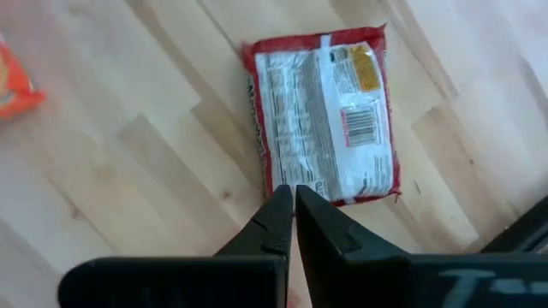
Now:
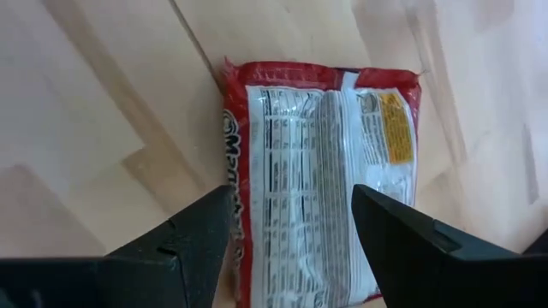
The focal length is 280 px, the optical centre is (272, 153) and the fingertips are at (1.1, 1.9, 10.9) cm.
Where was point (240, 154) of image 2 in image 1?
[255, 95]
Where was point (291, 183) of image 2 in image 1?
[287, 107]
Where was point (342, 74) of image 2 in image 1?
[319, 37]
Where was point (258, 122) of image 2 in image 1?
[263, 73]
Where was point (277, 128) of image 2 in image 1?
[275, 75]
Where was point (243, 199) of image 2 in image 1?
[261, 124]
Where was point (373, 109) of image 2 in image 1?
[346, 57]
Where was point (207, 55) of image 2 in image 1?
[231, 39]
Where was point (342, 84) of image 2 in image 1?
[321, 43]
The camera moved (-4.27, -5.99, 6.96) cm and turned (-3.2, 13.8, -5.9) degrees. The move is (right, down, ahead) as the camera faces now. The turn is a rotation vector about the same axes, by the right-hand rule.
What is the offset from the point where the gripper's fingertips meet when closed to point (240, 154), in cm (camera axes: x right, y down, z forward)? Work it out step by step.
Match in image 1: (255, 95)
Lens distortion: small
Without the rotation = (255, 95) rotated by (3.2, -13.8, 5.9) degrees = (192, 70)
Parallax in y = 70 − 154 = -84 px
Pixels from centre = 70 − 153 = -83 px
Depth = (focal length × move down − pixels from centre × move ahead) / parallax = (280 × (-5.99) − (-83) × 6.96) / (-84) = (-1677.2 − (-577.68)) / (-84) = -1099.52 / (-84) = 13.1 cm
Right of the camera = (x − centre x) × depth / focal length = (240 − 272) × 13.1 / 280 = -1.5 cm
Down from the camera = (y − centre y) × depth / focal length = (154 − 153) × 13.1 / 280 = 0.0 cm
Offset = (right, down, depth) − fingertips = (-1.5, 0.0, 13.1) − (1.1, 1.9, 10.9) = (-2.6, -1.9, 2.2) cm
Would closing now pinch that exact spot? no
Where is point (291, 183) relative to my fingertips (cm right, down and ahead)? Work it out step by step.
Match in image 1: (287, 107)
Lens distortion: small
Without the rotation = (287, 107) rotated by (3.2, -13.8, 5.9) degrees = (224, 88)
Parallax in y = 88 − 183 = -95 px
Pixels from centre = 88 − 153 = -65 px
Depth = (focal length × move down − pixels from centre × move ahead) / parallax = (280 × (-5.99) − (-65) × 6.96) / (-95) = (-1677.2 − (-452.4)) / (-95) = -1224.8 / (-95) = 12.9 cm
Right of the camera = (x − centre x) × depth / focal length = (291 − 272) × 12.9 / 280 = 0.9 cm
Down from the camera = (y − centre y) × depth / focal length = (183 − 153) × 12.9 / 280 = 1.4 cm
Offset = (right, down, depth) − fingertips = (0.9, 1.4, 12.9) − (1.1, 1.9, 10.9) = (-0.2, -0.5, 2.0) cm
Would closing now pinch that exact spot? no
